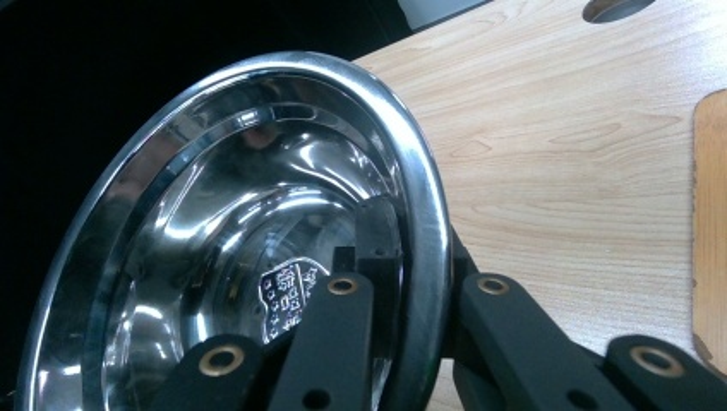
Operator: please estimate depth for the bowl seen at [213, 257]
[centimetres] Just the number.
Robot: 19.0
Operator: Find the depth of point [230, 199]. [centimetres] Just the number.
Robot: 19.3
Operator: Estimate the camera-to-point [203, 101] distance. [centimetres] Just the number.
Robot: 17.2
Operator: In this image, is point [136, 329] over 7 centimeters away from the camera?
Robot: Yes
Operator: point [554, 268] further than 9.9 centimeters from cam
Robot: Yes
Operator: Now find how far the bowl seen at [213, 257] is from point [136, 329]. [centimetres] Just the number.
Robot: 4.8
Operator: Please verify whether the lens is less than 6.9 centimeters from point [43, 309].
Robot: No
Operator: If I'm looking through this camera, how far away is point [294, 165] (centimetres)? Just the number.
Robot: 18.1
